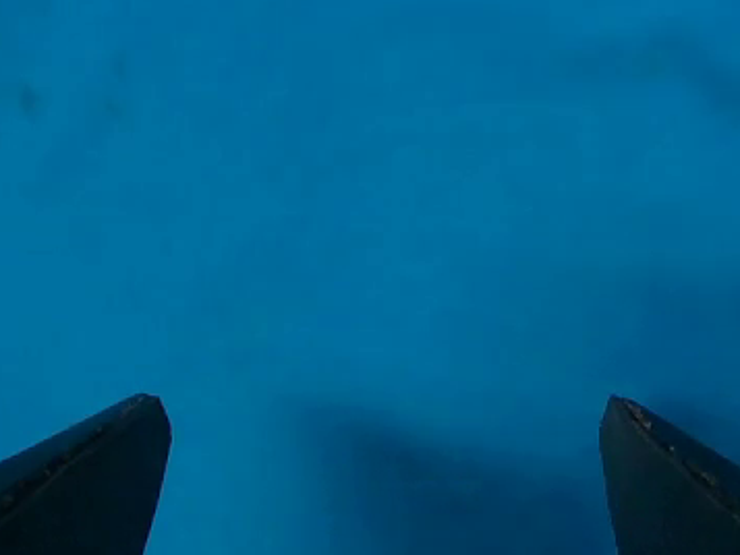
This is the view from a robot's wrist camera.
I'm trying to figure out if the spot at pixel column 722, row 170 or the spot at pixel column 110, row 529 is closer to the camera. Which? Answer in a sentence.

The spot at pixel column 110, row 529 is closer.

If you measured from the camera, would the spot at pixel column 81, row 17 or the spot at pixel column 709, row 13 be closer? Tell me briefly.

Closer: the spot at pixel column 709, row 13

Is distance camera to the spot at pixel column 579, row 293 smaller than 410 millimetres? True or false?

True.

